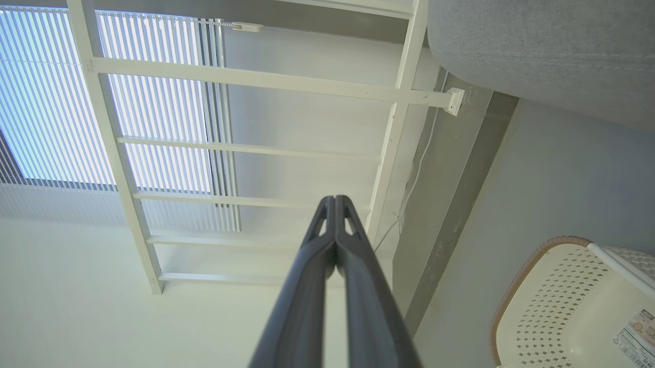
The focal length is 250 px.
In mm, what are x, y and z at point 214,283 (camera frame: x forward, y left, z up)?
(1020, 463, -410)

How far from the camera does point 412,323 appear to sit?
928 mm

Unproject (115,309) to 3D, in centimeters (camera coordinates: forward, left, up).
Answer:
(93.1, 81.6, -48.6)

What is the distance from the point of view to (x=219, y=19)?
681 mm

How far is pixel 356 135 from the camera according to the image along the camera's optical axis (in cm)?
96.0

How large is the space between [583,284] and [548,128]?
0.28 m

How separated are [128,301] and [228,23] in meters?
1.07

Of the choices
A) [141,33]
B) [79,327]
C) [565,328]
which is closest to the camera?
[565,328]

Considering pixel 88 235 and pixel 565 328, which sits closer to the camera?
pixel 565 328

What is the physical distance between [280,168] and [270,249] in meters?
0.35

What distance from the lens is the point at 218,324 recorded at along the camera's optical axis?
0.96 metres

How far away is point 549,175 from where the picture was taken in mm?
459

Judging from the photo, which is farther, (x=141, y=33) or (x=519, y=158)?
(x=141, y=33)

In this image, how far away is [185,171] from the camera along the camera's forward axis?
92.0 centimetres

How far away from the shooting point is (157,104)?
0.78 meters

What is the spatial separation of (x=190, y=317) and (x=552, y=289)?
111.8 centimetres

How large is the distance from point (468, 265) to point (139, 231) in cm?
106.8

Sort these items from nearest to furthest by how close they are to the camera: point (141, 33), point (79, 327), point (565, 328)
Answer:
point (565, 328), point (141, 33), point (79, 327)

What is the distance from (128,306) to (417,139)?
4.082 feet

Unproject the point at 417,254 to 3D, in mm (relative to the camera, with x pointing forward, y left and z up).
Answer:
(910, -329, -256)

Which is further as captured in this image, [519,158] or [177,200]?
[177,200]

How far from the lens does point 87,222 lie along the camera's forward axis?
1.08 meters

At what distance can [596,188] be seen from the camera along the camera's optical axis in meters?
0.38
